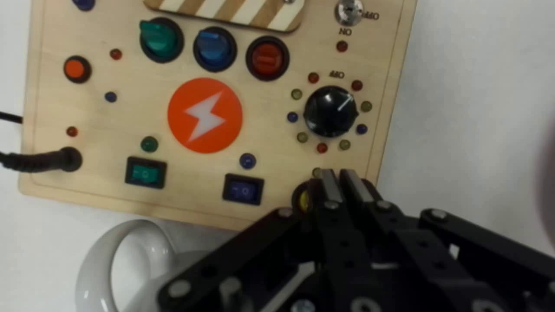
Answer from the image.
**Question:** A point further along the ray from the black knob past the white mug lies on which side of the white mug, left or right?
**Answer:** left

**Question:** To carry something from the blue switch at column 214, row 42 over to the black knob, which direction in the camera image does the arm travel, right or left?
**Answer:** right

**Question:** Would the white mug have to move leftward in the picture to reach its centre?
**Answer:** no

